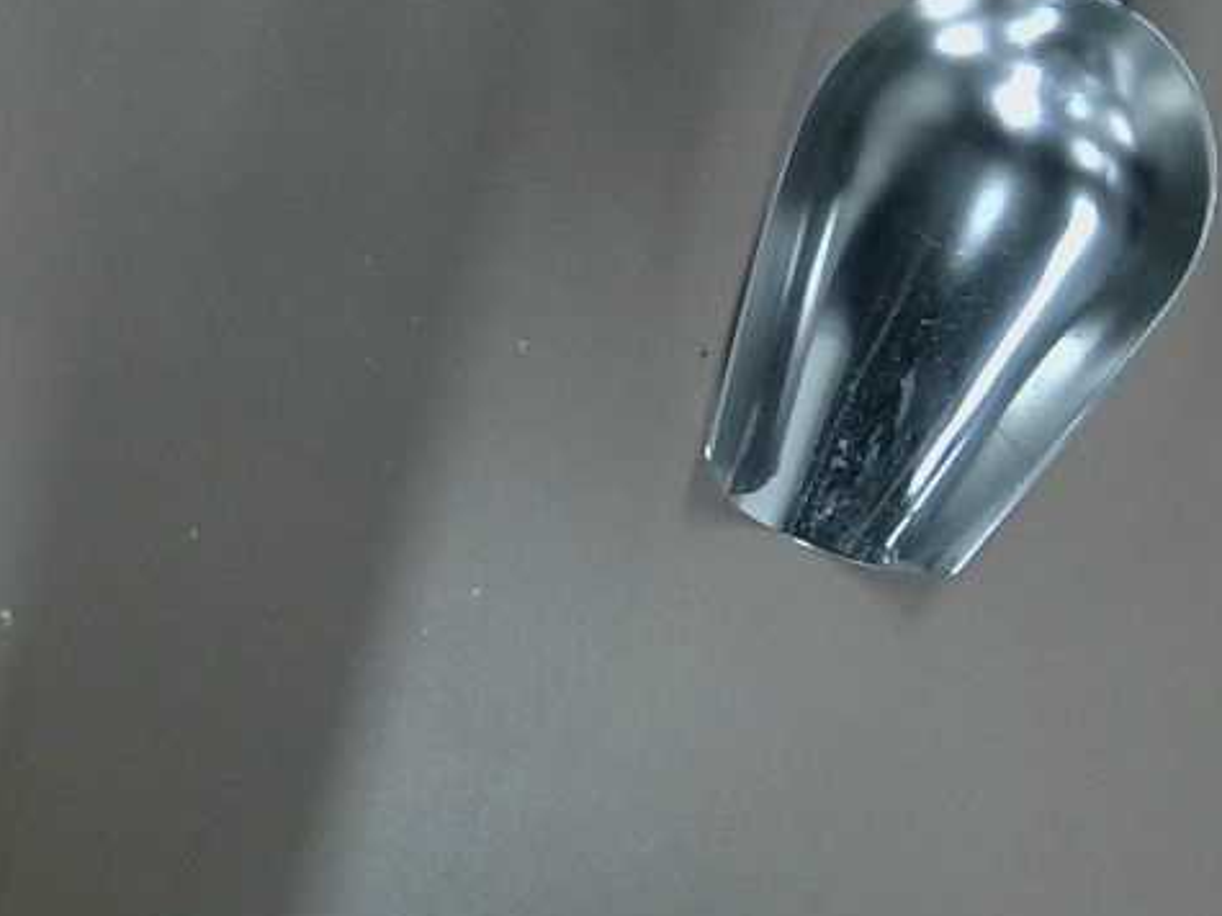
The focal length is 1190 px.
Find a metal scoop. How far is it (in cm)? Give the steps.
Position in the image: (996, 196)
Edges: (833, 68), (1209, 209)
Size in the image = √((1209 - 833)² + (209 - 68)²) = 402 px
Physical size ≈ 9.1 cm
Depth = focal length · physical size / size in the image = 1190 · 9.1 / 402 = 26.9 cm
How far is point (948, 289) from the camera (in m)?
0.285
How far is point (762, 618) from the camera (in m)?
0.309
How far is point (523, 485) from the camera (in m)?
0.301
